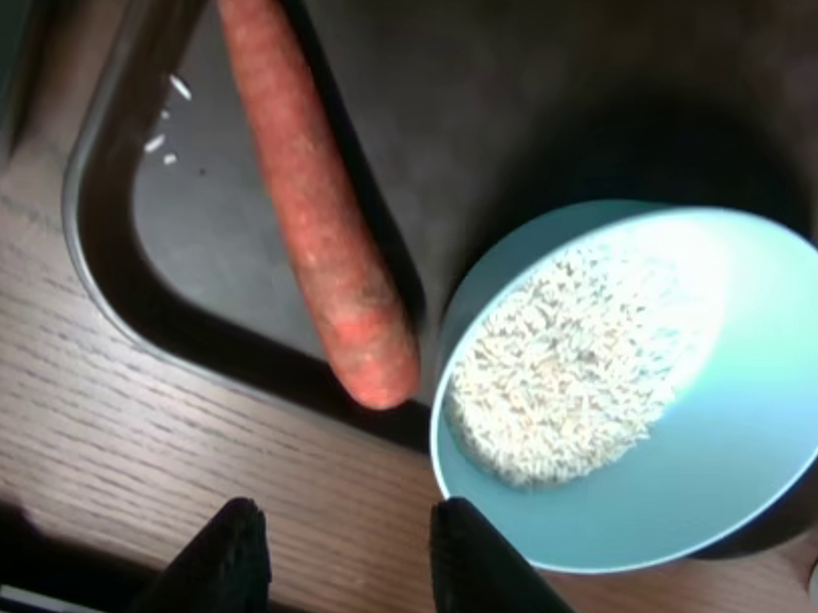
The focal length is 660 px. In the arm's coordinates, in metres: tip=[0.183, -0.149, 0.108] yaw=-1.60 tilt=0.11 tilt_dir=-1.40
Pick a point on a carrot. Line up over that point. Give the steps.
Carrot: at (339, 267)
Spot straight below the gripper: (301, 278)
Offset right in the picture ≈ 0.011 m
Offset up in the picture ≈ 0.004 m
Picture right, in the arm's axes = (cos(yaw), sin(yaw)) = (cos(-1.60), sin(-1.60)) = (-0.029, -1.000)
Picture up, in the arm's axes = (-sin(yaw), cos(yaw)) = (1.000, -0.029)
Move = offset right × picture right + offset up × picture up = 0.011 × (-0.029, -1.000) + 0.004 × (1.000, -0.029) = (0.004, -0.011) m
Goal = tip + move = (0.183, -0.149) + (0.004, -0.011) = (0.187, -0.160) m
Distance to move = √(0.004² + (-0.011)²) = 0.012 m
Lined up before the move (within 0.02 m)? 0.012 < 0.02, so yes
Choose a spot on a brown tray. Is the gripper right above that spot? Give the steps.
Brown tray: at (696, 75)
Spot straight below the gripper: (301, 278)
Offset right in the picture ≈ 0.117 m
Offset up in the picture ≈ 0.052 m
Picture right, in the arm's axes = (cos(yaw), sin(yaw)) = (cos(-1.60), sin(-1.60)) = (-0.029, -1.000)
Picture up, in the arm's axes = (-sin(yaw), cos(yaw)) = (1.000, -0.029)
Move = offset right × picture right + offset up × picture up = 0.117 × (-0.029, -1.000) + 0.052 × (1.000, -0.029) = (0.049, -0.119) m
Goal = tip + move = (0.183, -0.149) + (0.049, -0.119) = (0.232, -0.268) m
Distance to move = √(0.049² + (-0.119)²) = 0.129 m
Lined up (within 0.02 m)? 0.129 ≥ 0.02, so no
